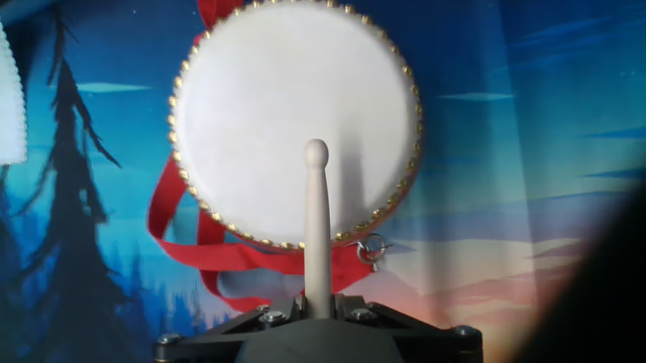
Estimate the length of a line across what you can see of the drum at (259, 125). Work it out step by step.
Physical span: about 16.3 cm
Endpoints: (171, 125), (421, 125)
Apparent span = 421 - 171 = 250 px
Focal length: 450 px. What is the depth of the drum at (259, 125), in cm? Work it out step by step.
Depth = focal length * physical span / apparent span = 450 * 16.3 / 250 = 29.3 cm
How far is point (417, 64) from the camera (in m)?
0.404
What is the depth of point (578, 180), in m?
0.397
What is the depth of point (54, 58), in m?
0.418
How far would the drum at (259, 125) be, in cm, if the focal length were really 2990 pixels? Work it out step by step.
Depth = focal length * physical span / apparent span = 2990 * 16.3 / 250 = 194.9 cm
